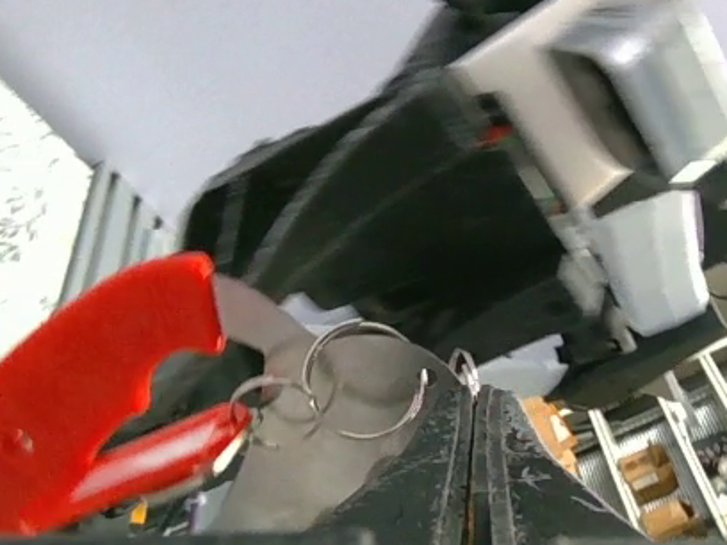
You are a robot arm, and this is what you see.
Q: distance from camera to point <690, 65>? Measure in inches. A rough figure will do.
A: Depth: 7 in.
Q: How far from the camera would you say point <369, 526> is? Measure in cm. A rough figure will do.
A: I'd say 8 cm.
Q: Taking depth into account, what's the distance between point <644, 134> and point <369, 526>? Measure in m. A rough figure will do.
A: Approximately 0.14 m.
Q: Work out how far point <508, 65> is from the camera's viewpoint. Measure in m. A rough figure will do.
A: It's 0.21 m away.
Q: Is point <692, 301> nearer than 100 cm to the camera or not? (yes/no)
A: Yes
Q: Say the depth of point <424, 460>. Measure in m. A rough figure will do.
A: Looks like 0.10 m.
